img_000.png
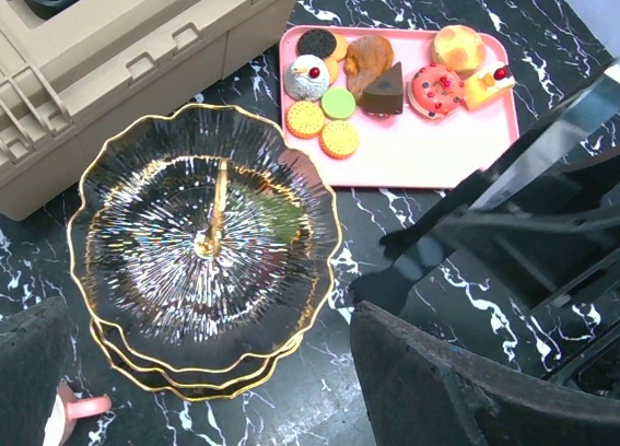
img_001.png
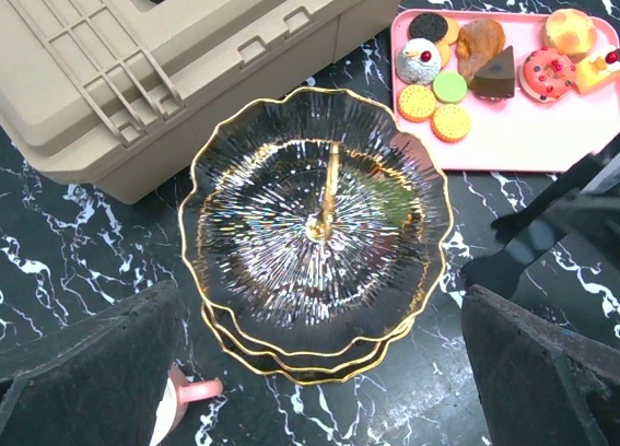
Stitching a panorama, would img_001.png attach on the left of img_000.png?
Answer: yes
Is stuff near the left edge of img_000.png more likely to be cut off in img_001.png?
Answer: no
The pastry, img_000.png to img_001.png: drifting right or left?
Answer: right
